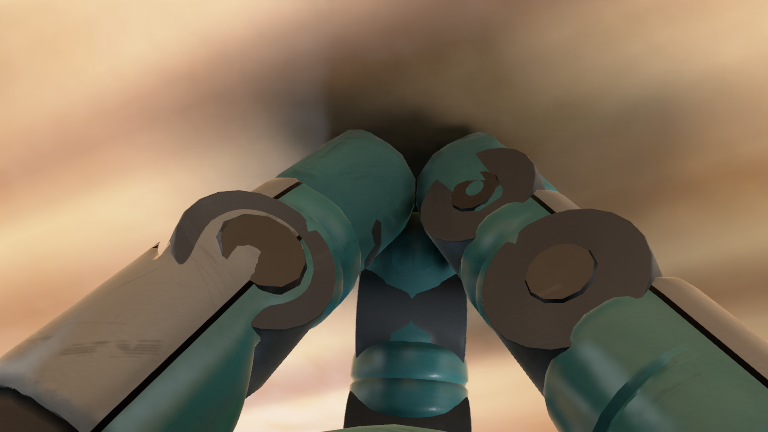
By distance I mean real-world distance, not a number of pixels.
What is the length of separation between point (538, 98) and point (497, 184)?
2.6 centimetres

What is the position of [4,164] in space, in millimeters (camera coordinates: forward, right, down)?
(136, -83, -11)

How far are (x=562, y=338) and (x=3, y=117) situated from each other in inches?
4.64

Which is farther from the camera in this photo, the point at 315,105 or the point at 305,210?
the point at 315,105

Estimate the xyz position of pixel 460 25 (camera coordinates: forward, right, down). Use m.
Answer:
(0.107, 0.013, -0.033)

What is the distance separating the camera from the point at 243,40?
11.2 cm

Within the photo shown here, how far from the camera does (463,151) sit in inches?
4.37

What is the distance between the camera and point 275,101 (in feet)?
0.40

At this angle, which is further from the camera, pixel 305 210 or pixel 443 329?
pixel 443 329

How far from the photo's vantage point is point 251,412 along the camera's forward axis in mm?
204

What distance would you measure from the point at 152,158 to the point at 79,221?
30 millimetres

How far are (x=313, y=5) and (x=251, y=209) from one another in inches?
1.60

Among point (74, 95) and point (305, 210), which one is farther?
point (74, 95)

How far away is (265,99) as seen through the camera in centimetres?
12.0

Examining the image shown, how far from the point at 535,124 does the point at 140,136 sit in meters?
0.08

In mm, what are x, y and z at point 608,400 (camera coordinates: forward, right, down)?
(67, 24, 20)

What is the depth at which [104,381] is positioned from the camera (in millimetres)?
61

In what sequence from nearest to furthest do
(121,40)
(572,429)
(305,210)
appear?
(572,429)
(305,210)
(121,40)

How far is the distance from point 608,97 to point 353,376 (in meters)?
0.07

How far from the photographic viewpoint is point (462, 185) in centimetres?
10.5

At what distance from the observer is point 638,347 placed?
67 millimetres

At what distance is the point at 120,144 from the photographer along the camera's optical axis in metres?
0.13

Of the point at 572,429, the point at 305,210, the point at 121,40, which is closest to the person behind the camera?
the point at 572,429
